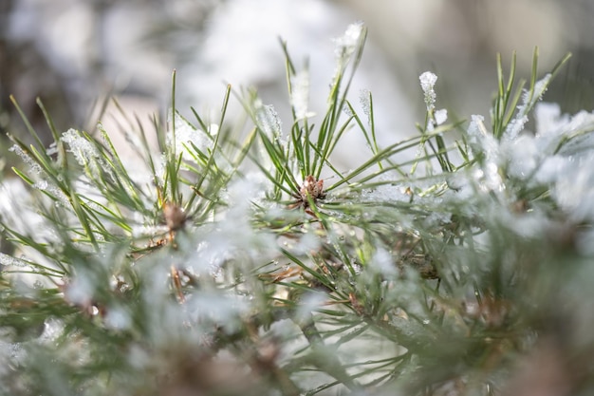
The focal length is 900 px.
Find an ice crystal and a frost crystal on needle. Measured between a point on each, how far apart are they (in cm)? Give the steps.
Ice crystal: at (526, 107), depth ≈ 26.4 cm
Frost crystal on needle: at (301, 95), depth ≈ 25.9 cm
Gap across the image ≈ 6.6 cm
Depth gap = 26.4 - 25.9 = 0.5 cm
Total distance = √(gap across the image² + depth gap²) = √(6.6² + 0.5²) = 6.6 cm
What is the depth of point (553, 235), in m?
0.209
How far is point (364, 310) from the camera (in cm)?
25.0
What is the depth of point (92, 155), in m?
0.263
